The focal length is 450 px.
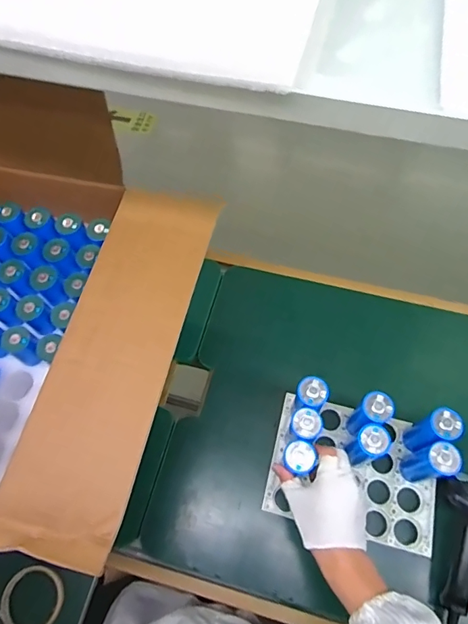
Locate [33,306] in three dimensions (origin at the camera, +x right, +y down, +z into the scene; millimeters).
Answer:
(-285, -8, 648)

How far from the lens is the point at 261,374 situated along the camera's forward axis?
804mm

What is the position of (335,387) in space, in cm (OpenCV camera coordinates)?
(17.7, 13.1, 79.3)

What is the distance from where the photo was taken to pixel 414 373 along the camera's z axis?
784 millimetres

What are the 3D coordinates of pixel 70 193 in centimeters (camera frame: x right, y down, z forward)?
(-29.1, -21.1, 80.6)

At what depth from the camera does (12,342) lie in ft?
2.047

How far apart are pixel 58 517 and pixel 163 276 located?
0.288 m

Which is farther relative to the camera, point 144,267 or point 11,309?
point 11,309

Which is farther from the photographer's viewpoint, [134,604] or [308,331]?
[308,331]

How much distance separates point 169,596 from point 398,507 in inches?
15.49

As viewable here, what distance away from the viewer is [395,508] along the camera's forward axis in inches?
25.68

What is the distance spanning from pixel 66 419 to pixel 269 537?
1.155ft

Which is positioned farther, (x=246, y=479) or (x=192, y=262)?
(x=246, y=479)

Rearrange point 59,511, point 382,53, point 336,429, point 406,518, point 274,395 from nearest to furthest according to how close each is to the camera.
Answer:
point 382,53
point 59,511
point 406,518
point 336,429
point 274,395

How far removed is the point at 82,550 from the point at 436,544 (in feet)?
1.552

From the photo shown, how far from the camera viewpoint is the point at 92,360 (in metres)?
0.544

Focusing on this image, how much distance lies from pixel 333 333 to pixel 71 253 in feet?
1.555

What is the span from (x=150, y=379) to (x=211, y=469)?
0.275 m

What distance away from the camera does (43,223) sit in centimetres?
70.9

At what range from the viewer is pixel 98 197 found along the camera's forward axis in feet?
2.673

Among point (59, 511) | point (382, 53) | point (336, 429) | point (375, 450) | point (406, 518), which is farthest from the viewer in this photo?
point (336, 429)

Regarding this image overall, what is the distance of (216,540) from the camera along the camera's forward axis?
65.3cm

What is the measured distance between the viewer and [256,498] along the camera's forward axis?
0.703 metres
